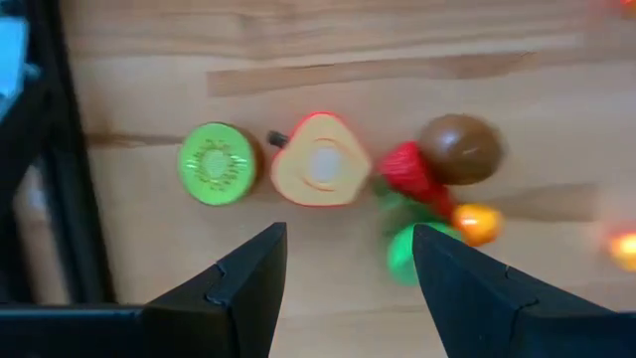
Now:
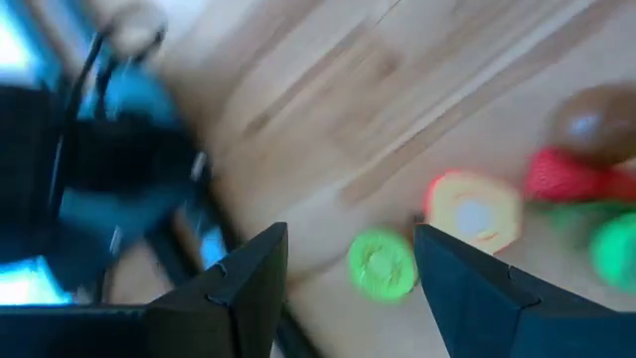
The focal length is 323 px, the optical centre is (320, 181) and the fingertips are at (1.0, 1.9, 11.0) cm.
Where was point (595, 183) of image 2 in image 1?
[428, 189]
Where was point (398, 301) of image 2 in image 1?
[214, 211]
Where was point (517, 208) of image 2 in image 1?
[363, 177]
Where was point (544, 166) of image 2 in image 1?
[402, 155]
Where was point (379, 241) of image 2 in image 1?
[224, 140]
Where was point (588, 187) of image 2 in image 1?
[421, 189]
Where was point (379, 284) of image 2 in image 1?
[204, 182]
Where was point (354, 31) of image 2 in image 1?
out of view
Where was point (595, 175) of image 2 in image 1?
[431, 183]
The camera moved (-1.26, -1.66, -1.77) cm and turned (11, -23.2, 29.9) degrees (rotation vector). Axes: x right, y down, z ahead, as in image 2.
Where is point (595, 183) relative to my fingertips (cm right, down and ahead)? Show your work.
Match in image 1: (428, 189)
Lens distortion: small
Without the rotation = (428, 189) rotated by (-11, 23.2, -29.9) degrees = (606, 150)
Shift in y = 150 − 183 = -33 px
Pixels from centre = 150 − 181 = -31 px
Depth = (focal length × move down − pixels from centre × move ahead) ÷ shift = (323 × (-1.66) − (-31) × (-1.77)) ÷ (-33) = (-536.18 − 54.87) ÷ (-33) = -591.05 ÷ (-33) = 17.9 cm
Right of the camera ≈ 15.5 cm
Down from the camera ≈ 0.1 cm
Offset = (right, down, depth) − fingertips = (15.5, 0.1, 17.9) − (1.0, 1.9, 11.0) = (14.5, -1.8, 6.9) cm
Is that point where the fingertips would close? no
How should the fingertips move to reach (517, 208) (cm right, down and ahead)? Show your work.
Match in image 1: (363, 177)
Lens distortion: small
Without the rotation = (363, 177) rotated by (-11, 23.2, -29.9) degrees = (515, 180)
Shift in y = 180 − 208 = -28 px
Pixels from centre = 180 − 181 = -1 px
Depth = (focal length × move down − pixels from centre × move ahead) ÷ shift = (323 × (-1.66) − (-1) × (-1.77)) ÷ (-28) = (-536.18 − 1.77) ÷ (-28) = -537.95 ÷ (-28) = 19.2 cm
Right of the camera ≈ 11.9 cm
Down from the camera ≈ 1.6 cm
Offset = (right, down, depth) − fingertips = (11.9, 1.6, 19.2) − (1.0, 1.9, 11.0) = (10.9, -0.3, 8.2) cm
Is that point where the fingertips would close? no
